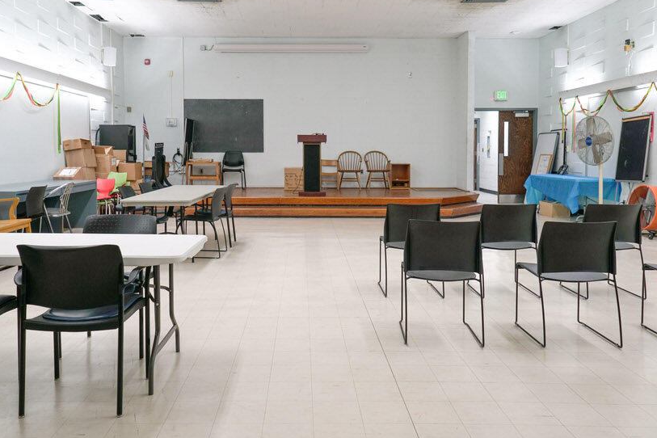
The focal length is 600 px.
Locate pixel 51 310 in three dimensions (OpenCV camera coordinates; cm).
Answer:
(-130, 43, 281)

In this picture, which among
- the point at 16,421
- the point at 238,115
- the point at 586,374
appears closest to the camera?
the point at 16,421

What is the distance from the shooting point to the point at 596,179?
974 cm

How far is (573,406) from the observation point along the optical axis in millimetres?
2738

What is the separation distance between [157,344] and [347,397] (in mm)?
1020

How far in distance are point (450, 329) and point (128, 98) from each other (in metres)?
10.7

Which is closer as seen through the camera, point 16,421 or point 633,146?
point 16,421

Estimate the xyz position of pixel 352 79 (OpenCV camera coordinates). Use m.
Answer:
(0.51, -2.95, 12.90)

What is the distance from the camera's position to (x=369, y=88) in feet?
42.4

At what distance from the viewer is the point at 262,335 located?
12.6ft

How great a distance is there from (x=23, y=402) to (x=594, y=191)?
9.03m

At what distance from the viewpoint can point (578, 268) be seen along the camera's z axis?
3.75m

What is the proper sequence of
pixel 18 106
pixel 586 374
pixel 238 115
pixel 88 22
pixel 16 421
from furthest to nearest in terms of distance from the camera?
pixel 238 115 → pixel 88 22 → pixel 18 106 → pixel 586 374 → pixel 16 421

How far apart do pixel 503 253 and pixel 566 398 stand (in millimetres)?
4250

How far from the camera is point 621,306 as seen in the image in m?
4.57

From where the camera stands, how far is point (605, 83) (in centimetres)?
1000

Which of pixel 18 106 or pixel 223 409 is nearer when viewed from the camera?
pixel 223 409

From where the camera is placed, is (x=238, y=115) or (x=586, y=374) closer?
(x=586, y=374)

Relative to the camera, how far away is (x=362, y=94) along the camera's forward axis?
1293cm

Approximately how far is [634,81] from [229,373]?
27.4 feet

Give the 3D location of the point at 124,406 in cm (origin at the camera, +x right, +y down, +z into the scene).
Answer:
(-93, 86, 274)

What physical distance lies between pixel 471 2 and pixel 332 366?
27.3ft

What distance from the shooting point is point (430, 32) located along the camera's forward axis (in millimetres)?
12312
